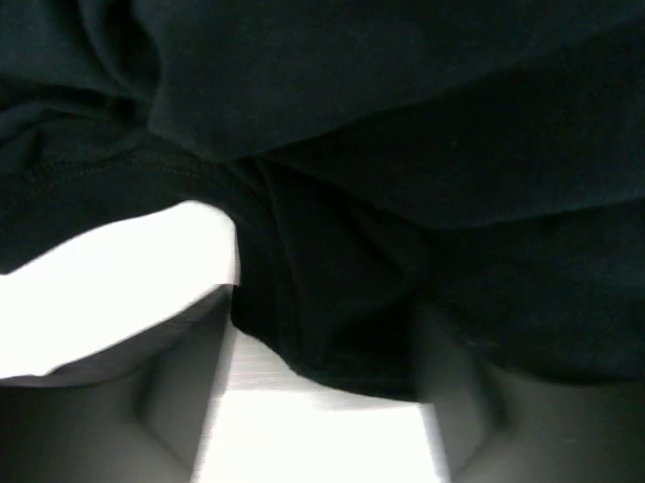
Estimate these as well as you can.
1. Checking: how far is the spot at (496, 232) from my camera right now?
about 138 millimeters
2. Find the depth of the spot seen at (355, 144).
about 126 millimeters
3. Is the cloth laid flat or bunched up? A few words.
Bunched up, with folds
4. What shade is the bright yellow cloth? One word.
Black
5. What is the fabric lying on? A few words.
A white surface
